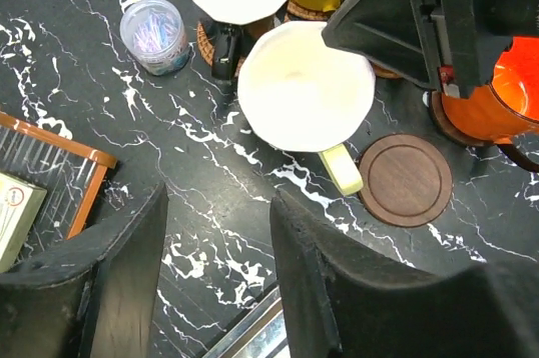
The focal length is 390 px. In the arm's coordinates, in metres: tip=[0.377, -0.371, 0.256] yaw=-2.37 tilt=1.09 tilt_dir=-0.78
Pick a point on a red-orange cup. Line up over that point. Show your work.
Red-orange cup: at (519, 89)
Where the gripper would land: (228, 219)
Gap right in the picture ~ 0.278 m
Gap up in the picture ~ 0.123 m
Picture right, in the arm's axes = (cos(yaw), sin(yaw)) = (cos(-2.37), sin(-2.37)) = (-0.717, -0.697)
Picture up, in the arm's axes = (-sin(yaw), cos(yaw)) = (0.697, -0.717)
Move = gap right * picture right + gap up * picture up = 0.278 * (-0.717, -0.697) + 0.123 * (0.697, -0.717) = (-0.114, -0.282) m
Goal = tip + move = (0.377, -0.371) + (-0.114, -0.282) = (0.263, -0.653) m
Length of the move = sqrt((-0.114)**2 + (-0.282)**2) = 0.304 m
Lined up already (within 0.02 m)? 0.304 >= 0.02, so no
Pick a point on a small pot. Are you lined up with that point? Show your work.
Small pot: at (154, 33)
Where the gripper would land: (228, 219)
Gap right in the picture ~ -0.069 m
Gap up in the picture ~ 0.169 m
Picture right, in the arm's axes = (cos(yaw), sin(yaw)) = (cos(-2.37), sin(-2.37)) = (-0.717, -0.697)
Picture up, in the arm's axes = (-sin(yaw), cos(yaw)) = (0.697, -0.717)
Move = gap right * picture right + gap up * picture up = -0.069 * (-0.717, -0.697) + 0.169 * (0.697, -0.717) = (0.167, -0.073) m
Goal = tip + move = (0.377, -0.371) + (0.167, -0.073) = (0.544, -0.444) m
Length of the move = sqrt(0.167**2 + (-0.073)**2) = 0.182 m
Lined up (within 0.02 m)? 0.182 >= 0.02, so no
